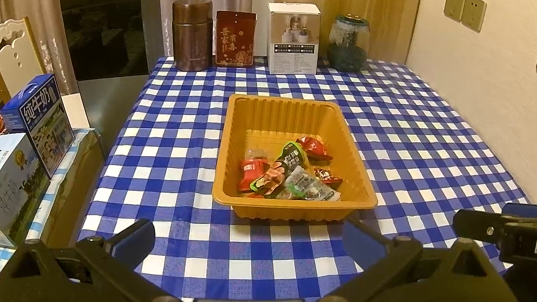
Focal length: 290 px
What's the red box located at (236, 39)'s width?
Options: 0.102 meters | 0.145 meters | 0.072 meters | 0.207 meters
0.102 meters
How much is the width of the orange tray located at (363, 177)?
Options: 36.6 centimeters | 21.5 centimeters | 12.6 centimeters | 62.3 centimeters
21.5 centimeters
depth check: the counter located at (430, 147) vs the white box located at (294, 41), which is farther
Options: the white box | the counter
the white box
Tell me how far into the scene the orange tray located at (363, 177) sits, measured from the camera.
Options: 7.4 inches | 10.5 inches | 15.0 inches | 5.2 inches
15.0 inches
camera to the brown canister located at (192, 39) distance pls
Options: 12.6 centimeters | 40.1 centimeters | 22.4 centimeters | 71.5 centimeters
71.5 centimeters
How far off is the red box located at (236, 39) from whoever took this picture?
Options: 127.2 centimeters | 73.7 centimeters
73.7 centimeters
